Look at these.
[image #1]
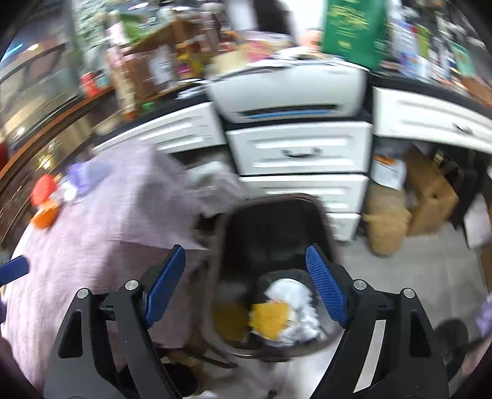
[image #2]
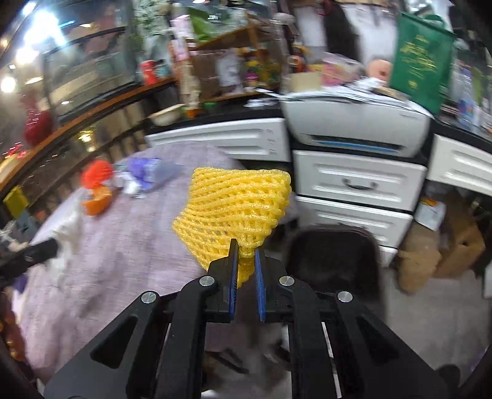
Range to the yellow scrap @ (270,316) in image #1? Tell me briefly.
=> It's 42.3 centimeters away.
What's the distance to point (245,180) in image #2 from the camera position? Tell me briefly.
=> Roughly 12.8 centimeters.
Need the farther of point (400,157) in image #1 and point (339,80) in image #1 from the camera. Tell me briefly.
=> point (400,157) in image #1
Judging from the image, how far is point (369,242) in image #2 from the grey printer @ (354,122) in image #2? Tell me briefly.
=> The distance is about 29.4 centimeters.
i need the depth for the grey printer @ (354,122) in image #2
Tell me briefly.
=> Its depth is about 39.6 centimeters.
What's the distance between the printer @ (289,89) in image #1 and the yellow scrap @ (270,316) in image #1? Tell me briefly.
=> ~57.5 centimeters
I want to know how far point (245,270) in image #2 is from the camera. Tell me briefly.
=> Approximately 11.7 centimeters.
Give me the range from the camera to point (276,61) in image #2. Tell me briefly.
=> Estimated at 68.5 centimeters.
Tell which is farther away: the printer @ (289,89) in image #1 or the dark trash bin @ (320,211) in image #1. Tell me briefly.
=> The printer is the more distant one.
